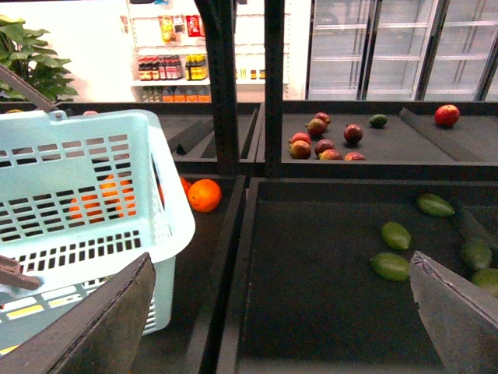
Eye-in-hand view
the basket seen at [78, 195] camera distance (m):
0.463
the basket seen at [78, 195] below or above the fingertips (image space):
above
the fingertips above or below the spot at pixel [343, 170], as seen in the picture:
below
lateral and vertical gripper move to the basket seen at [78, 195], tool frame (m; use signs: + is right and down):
-0.266, 0.169
